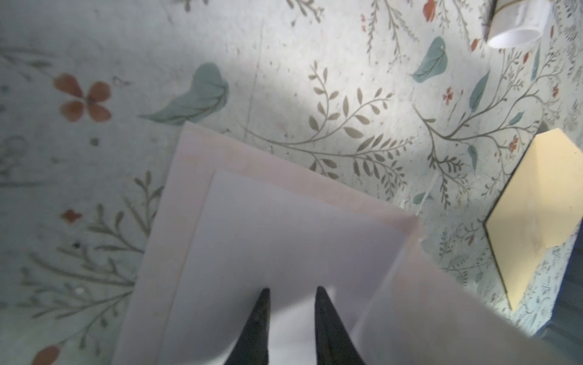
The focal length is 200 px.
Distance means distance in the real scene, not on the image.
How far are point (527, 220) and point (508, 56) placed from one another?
0.200 meters

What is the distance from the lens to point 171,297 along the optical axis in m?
0.077

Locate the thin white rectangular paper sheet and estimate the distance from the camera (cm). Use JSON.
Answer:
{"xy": [284, 236], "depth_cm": 9.4}

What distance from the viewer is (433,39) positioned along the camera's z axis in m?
0.116

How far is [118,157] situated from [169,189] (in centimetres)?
1.6

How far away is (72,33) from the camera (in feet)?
0.176

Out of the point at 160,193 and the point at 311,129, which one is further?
the point at 311,129

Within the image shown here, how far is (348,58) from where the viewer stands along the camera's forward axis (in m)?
0.093

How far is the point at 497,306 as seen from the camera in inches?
10.34

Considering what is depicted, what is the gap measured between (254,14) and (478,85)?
0.164m

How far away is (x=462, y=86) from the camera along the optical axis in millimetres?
138

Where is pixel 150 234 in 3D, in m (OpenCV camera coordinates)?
(-0.049, 0.017, 0.071)

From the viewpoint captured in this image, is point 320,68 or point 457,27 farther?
point 457,27

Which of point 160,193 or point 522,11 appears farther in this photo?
point 522,11

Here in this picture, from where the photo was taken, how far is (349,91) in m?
0.097

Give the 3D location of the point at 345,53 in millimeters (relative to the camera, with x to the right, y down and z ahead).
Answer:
(24, -54, 92)

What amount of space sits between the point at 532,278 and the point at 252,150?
0.471 metres

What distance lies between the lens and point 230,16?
69 millimetres
